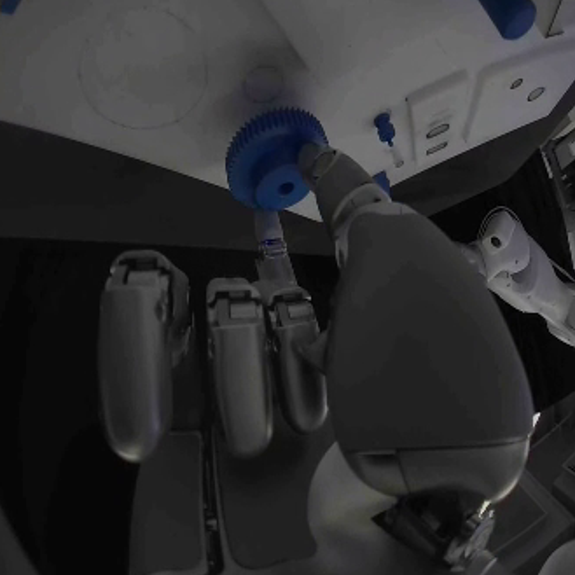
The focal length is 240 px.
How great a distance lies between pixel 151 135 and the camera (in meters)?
0.121

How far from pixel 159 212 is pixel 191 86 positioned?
13.7 cm

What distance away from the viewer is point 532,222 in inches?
30.62

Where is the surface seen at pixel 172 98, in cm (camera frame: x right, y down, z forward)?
(-6.5, -7.7, 10.3)

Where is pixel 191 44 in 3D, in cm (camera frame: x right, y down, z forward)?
(-4.7, -8.3, 7.8)

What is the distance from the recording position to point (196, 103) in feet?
0.365

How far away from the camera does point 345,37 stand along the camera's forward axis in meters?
0.080

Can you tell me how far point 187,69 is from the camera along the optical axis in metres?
0.090

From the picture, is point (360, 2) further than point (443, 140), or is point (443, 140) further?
point (443, 140)

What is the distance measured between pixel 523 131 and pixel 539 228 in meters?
1.128

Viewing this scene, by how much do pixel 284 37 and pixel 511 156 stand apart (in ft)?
1.572

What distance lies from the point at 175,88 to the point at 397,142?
19.9 centimetres

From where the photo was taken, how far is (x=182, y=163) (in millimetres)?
157

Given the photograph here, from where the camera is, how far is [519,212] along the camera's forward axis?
2.648ft

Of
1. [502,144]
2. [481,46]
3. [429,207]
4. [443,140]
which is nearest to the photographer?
[481,46]

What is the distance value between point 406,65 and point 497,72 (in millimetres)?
87

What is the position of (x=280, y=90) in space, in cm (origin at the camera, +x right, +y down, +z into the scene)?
(-0.7, -9.1, 11.7)

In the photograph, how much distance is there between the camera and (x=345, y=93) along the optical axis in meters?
0.128

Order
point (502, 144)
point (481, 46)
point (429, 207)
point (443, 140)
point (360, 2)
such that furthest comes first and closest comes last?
1. point (429, 207)
2. point (502, 144)
3. point (443, 140)
4. point (481, 46)
5. point (360, 2)

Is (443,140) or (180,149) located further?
(443,140)

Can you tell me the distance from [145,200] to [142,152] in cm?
6.1

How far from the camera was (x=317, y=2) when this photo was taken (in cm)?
6.3

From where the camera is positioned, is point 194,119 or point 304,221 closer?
point 194,119
